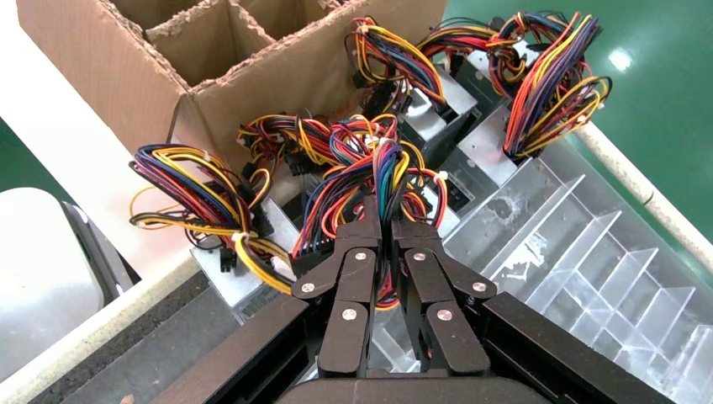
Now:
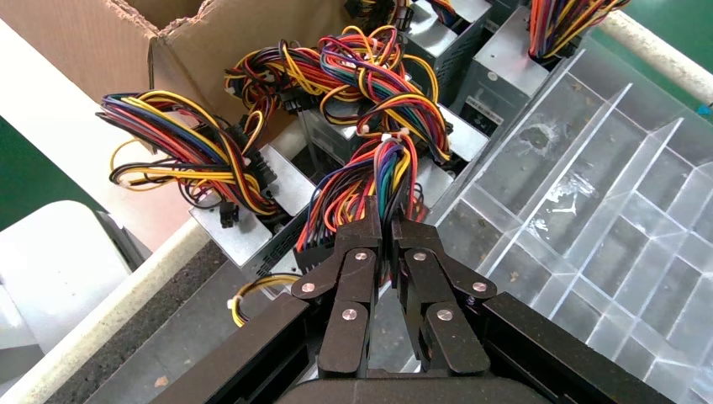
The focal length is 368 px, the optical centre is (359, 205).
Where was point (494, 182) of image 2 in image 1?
[461, 244]
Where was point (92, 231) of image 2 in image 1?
[56, 224]
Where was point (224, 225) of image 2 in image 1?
[222, 270]
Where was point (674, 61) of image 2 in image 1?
[619, 162]
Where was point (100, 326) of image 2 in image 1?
[82, 344]
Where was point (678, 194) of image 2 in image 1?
[611, 274]
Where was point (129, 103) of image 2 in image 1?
[159, 160]
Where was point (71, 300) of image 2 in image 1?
[20, 292]
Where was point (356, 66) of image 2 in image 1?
[359, 149]
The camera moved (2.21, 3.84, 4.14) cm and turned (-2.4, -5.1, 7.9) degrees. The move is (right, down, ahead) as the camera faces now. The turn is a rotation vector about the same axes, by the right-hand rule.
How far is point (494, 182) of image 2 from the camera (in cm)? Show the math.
In image 1: (461, 244)
Lens distortion: small
With the camera's turn undone = (461, 244) rotated by (2.4, 5.1, -7.9) degrees = (500, 212)
Shift in y = 212 − 182 = 30 px
Pixels from centre = 212 − 205 = 7 px
Depth = (focal length × move down − pixels from centre × move ahead) / shift = (368 × 3.84 − 7 × 4.14) / 30 = (1413.12 − 28.98) / 30 = 1384.14 / 30 = 46.1 cm
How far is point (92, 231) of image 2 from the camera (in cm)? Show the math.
In image 1: (56, 224)
Lens distortion: small
With the camera's turn undone = (56, 224) rotated by (2.4, 5.1, -7.9) degrees = (112, 244)
Shift in x = 112 − 92 = 20 px
Pixels from centre = 112 − 359 = -247 px
Depth = (focal length × move right − pixels from centre × move ahead) / shift = (368 × 2.21 − (-247) × 4.14) / 20 = (813.28 − (-1022.58)) / 20 = 1835.86 / 20 = 91.8 cm
